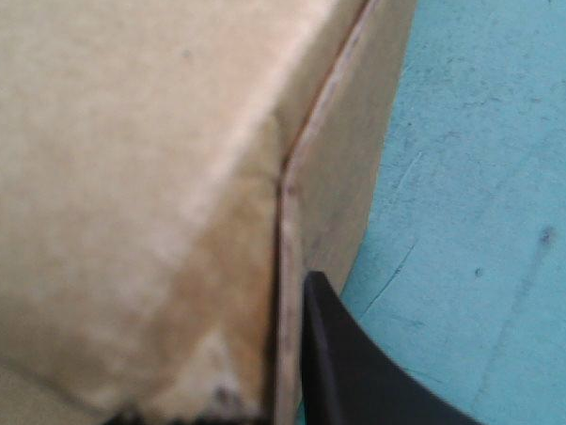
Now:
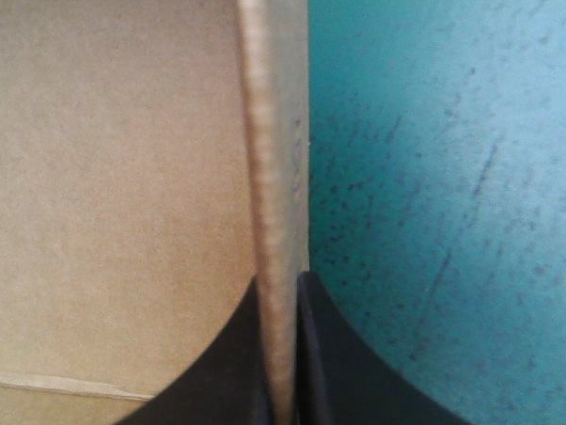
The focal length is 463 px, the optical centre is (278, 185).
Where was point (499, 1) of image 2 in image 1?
out of view
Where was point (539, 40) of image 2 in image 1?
out of view
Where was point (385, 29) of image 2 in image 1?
out of view
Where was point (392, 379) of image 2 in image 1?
on the gripper
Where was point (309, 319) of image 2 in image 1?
on the gripper
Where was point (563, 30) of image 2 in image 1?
out of view
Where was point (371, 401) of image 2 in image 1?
on the gripper
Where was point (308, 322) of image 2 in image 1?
on the gripper
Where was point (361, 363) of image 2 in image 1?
on the gripper
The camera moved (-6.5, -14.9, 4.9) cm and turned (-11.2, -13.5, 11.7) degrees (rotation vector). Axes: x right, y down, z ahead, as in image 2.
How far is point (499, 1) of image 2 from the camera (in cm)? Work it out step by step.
Same point in image 1: out of view, so can't triangulate
Estimated depth ≈ 22.5 cm
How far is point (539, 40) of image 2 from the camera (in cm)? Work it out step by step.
Same point in image 1: out of view, so can't triangulate
Estimated depth ≈ 21.6 cm
